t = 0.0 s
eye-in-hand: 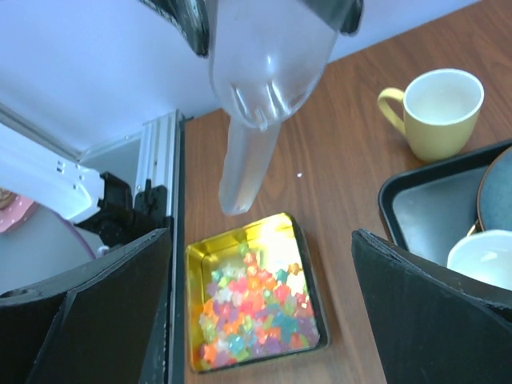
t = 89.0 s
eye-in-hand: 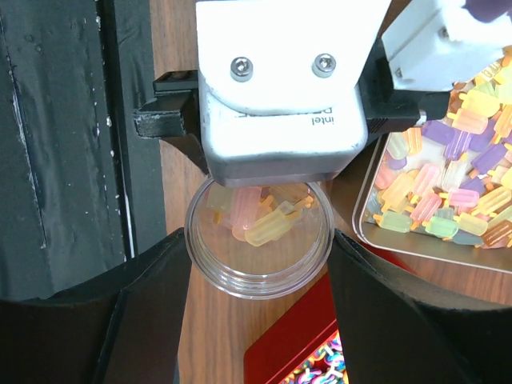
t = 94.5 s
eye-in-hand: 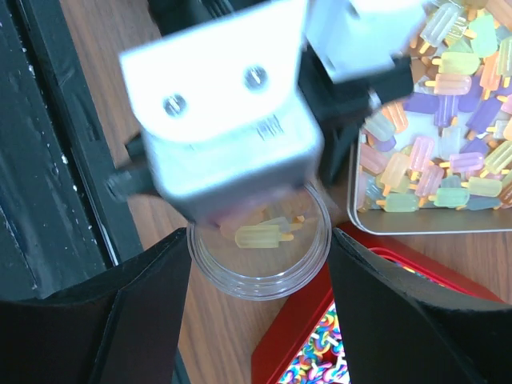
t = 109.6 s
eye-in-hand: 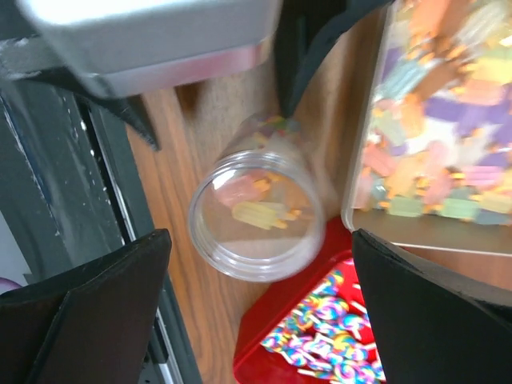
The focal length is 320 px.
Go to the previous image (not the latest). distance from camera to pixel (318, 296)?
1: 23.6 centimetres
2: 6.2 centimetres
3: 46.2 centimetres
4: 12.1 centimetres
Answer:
1
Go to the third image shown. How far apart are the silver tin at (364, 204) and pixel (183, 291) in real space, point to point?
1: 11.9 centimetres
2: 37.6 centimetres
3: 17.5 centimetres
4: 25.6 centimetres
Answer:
3
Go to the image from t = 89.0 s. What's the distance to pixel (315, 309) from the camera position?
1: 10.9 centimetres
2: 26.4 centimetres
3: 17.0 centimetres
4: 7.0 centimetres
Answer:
2
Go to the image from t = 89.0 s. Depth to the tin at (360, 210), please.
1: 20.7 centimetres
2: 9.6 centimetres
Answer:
1
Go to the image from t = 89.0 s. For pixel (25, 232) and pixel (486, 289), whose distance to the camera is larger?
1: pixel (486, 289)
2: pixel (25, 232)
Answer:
1
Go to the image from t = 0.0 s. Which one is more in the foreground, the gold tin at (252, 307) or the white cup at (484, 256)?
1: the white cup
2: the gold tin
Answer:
1
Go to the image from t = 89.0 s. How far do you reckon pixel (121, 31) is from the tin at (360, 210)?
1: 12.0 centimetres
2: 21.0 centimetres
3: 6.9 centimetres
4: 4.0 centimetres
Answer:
2
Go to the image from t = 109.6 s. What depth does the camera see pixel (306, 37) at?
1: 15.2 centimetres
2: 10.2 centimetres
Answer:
1
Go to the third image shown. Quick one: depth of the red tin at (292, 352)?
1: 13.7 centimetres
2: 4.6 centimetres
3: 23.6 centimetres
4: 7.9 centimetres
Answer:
3
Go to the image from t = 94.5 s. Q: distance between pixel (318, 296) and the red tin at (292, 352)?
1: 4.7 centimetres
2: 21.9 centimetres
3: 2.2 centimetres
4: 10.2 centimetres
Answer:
1
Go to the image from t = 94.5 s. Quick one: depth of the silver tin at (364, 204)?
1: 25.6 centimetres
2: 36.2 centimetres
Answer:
1
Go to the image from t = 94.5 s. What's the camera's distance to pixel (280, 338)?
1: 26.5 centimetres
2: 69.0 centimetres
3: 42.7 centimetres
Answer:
1
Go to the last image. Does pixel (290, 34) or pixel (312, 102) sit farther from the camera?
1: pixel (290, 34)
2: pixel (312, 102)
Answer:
2
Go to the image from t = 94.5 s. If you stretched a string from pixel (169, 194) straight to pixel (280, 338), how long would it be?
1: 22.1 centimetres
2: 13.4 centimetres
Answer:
1
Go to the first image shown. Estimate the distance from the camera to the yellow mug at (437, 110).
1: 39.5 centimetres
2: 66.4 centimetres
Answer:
1
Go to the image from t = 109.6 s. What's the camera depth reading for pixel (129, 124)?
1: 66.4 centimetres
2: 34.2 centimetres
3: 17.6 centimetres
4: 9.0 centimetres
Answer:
3
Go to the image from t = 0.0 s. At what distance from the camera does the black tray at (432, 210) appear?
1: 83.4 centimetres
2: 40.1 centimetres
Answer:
2
